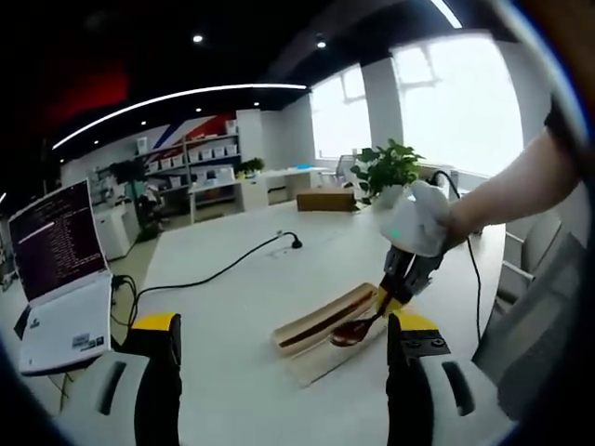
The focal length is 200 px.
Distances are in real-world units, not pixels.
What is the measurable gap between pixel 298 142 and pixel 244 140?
1652 mm

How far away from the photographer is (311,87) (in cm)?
396.2

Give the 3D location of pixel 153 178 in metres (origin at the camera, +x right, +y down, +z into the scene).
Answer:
(-4.101, -1.392, 4.698)

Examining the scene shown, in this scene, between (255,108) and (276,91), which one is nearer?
(276,91)

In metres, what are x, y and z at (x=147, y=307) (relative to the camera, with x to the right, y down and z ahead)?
(-0.386, 0.218, 0.388)

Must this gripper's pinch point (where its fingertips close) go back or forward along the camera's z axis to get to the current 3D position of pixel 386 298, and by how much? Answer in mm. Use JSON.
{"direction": "forward", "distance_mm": 127}

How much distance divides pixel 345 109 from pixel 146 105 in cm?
510.2

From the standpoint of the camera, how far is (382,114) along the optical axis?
242.0cm

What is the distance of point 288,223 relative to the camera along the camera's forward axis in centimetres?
88.9

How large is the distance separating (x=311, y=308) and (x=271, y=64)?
434.9 cm

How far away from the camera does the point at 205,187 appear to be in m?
2.953

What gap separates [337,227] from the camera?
0.791m

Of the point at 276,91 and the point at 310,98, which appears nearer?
the point at 310,98

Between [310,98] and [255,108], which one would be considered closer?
[310,98]

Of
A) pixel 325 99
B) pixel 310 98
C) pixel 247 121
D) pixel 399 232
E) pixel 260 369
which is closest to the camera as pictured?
pixel 399 232

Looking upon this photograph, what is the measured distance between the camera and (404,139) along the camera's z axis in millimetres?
2252

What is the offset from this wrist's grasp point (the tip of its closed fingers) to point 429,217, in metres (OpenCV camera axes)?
(0.137, -0.058, 0.032)

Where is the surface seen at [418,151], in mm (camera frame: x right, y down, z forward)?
(1725, -999, 2124)

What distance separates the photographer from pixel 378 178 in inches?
36.15

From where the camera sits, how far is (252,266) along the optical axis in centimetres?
57.2

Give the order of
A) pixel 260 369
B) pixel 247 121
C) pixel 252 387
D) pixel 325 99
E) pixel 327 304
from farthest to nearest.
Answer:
1. pixel 247 121
2. pixel 325 99
3. pixel 327 304
4. pixel 260 369
5. pixel 252 387

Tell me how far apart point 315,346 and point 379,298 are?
0.448 ft

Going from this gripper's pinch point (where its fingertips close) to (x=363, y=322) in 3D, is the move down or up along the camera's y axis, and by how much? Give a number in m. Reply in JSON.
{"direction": "down", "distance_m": 0.089}

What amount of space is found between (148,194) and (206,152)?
7.008 ft

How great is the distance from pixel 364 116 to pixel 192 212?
341.2 cm

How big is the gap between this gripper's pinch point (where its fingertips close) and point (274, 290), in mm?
349

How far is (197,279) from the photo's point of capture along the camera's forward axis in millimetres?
519
